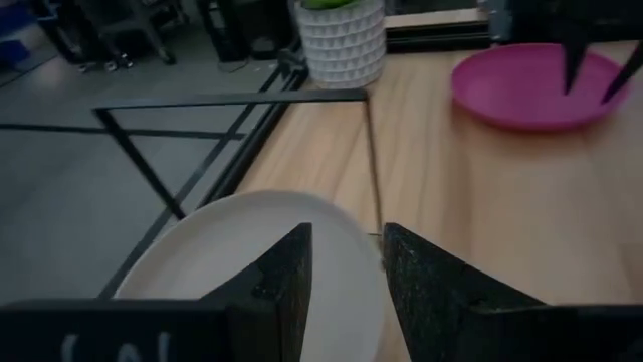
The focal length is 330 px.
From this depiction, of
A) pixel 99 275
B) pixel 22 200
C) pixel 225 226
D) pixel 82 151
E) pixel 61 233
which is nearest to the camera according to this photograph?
pixel 225 226

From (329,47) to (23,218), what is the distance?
7.564ft

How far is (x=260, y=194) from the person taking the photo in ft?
0.906

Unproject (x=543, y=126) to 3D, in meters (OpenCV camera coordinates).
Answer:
(0.246, -0.065, 0.362)

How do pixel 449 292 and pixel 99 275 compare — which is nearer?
pixel 449 292

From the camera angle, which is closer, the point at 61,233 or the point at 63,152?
the point at 61,233

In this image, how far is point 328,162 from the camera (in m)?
0.414

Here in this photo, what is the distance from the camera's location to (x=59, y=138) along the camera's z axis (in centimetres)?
252.9

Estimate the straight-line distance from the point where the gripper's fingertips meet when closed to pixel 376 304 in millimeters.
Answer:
104

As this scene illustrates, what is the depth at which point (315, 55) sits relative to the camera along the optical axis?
19.85 inches

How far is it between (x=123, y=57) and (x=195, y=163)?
2.414 metres

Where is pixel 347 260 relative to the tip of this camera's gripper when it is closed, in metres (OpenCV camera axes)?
(0.007, 0.037, 0.128)

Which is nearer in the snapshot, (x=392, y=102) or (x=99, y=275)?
(x=392, y=102)

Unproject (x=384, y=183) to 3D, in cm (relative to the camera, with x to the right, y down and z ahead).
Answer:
(6.9, -0.1, 37.1)

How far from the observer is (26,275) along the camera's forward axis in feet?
5.118

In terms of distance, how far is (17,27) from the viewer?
3607 mm

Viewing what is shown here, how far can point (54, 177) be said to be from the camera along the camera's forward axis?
213.9 cm

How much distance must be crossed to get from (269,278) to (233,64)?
3135 mm

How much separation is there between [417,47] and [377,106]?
177 mm

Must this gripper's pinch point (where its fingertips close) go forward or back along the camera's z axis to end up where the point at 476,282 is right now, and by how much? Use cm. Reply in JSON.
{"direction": "back", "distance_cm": 4.3}

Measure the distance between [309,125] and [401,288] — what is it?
16.19 inches

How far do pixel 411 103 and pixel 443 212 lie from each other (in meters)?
0.206

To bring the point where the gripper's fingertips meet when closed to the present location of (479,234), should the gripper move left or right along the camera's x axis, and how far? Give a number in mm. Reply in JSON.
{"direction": "right", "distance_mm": 135}

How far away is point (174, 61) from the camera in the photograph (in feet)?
10.671

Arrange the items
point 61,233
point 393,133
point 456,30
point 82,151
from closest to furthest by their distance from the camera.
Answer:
point 393,133 < point 456,30 < point 61,233 < point 82,151

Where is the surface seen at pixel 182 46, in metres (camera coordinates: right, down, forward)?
(-1.538, -1.491, 3.510)

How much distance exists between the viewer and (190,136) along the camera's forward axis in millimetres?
2203
